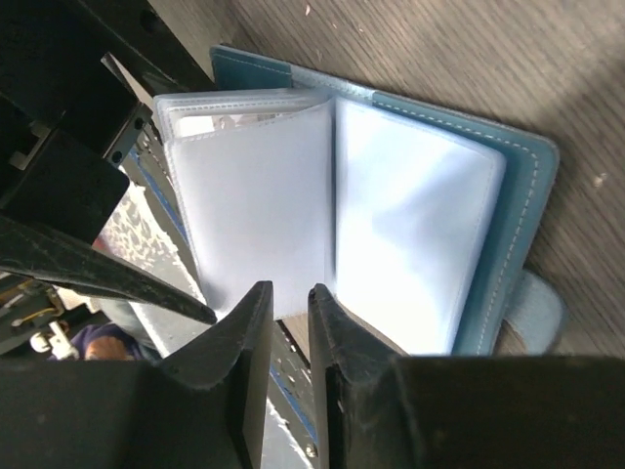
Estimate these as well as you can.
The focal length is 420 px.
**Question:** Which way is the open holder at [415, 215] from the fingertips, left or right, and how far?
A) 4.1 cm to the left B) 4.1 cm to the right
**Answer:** B

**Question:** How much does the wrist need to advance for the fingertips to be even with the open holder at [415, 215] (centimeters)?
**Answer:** 1.1 cm.

